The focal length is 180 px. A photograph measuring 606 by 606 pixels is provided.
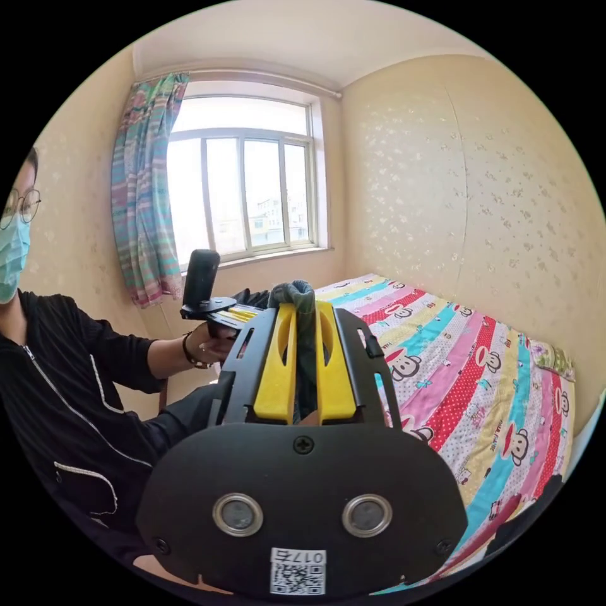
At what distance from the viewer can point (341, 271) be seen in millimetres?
2035

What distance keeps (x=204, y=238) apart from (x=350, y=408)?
5.990 ft

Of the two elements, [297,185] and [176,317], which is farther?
[297,185]

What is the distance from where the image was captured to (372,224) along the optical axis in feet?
5.162

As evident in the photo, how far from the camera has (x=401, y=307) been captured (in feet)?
3.670

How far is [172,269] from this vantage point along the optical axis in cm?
102.2

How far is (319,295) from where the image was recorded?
1361 millimetres

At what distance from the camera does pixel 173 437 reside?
39.8 centimetres

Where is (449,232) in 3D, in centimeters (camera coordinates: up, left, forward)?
(56.8, -109.0, 97.8)

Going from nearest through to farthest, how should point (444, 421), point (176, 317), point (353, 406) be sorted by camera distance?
point (353, 406) → point (444, 421) → point (176, 317)

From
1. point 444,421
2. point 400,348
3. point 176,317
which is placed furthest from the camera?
point 176,317

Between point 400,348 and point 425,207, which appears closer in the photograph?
point 400,348

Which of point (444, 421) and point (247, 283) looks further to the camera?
point (247, 283)

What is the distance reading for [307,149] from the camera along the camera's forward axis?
152.1cm

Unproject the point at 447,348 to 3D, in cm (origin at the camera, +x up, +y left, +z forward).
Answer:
(-20.1, -74.1, 71.9)

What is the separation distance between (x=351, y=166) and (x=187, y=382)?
8.970 feet

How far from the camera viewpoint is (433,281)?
4.016 feet

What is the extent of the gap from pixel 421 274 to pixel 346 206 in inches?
43.54

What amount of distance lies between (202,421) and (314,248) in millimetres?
1833

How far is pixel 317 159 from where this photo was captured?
1.516 metres

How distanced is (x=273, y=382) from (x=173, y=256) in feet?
4.470

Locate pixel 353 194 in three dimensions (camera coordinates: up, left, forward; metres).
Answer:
(1.223, -0.544, 1.628)

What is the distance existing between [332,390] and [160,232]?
1.375 metres
